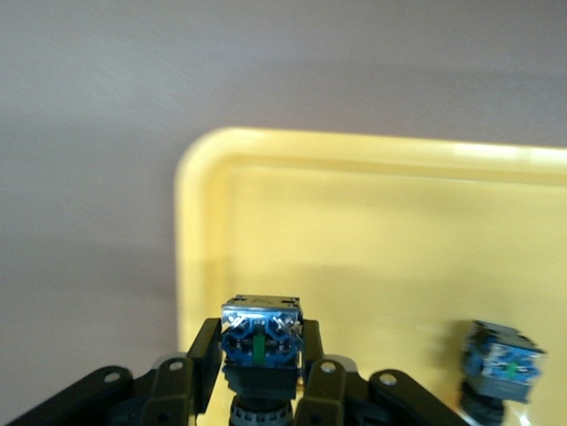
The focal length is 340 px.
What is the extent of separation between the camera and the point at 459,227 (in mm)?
222

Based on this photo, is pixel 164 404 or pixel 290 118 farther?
pixel 290 118

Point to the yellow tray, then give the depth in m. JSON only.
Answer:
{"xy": [354, 223], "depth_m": 0.223}

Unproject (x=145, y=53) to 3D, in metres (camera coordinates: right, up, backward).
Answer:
(-0.083, 0.095, -0.202)

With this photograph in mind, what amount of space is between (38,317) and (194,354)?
7.57 inches

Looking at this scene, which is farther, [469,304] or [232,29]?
[469,304]

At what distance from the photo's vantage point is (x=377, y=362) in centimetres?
25.0

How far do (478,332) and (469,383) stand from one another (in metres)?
0.038

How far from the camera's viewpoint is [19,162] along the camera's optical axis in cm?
22.1

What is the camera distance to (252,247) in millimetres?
229

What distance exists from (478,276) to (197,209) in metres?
0.191

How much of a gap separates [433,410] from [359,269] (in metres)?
0.138

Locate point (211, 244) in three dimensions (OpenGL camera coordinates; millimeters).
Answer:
(-46, -19, -213)

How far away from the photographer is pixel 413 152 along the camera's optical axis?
0.624 ft

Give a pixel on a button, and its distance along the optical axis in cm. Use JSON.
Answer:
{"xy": [261, 335], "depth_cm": 13.5}

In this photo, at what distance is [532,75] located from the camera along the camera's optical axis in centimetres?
19.9

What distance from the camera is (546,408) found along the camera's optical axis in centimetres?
25.9

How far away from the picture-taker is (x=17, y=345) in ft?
0.837

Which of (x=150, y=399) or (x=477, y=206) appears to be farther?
(x=477, y=206)
